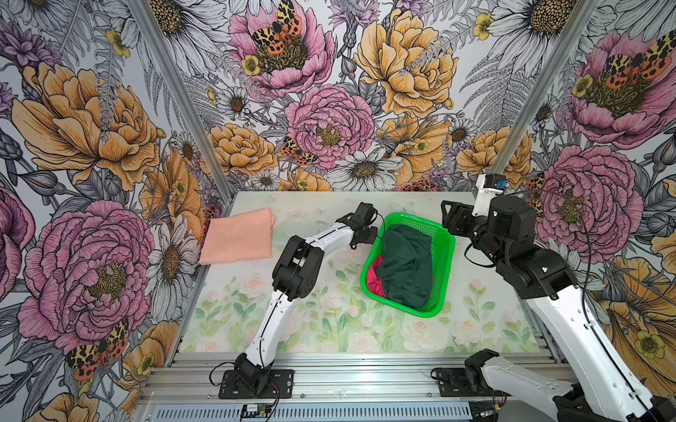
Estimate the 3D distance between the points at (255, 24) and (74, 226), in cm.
68.6
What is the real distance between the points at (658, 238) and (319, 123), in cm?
97.4
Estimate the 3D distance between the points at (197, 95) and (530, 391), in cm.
122.5
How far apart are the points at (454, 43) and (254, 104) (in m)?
0.679
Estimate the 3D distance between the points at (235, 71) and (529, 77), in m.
0.965
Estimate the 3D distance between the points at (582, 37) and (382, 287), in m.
0.934
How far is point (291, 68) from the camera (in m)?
0.859
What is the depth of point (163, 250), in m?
0.830
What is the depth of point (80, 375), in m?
0.572
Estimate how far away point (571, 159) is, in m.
0.795
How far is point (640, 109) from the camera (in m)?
0.607
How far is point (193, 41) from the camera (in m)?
0.800
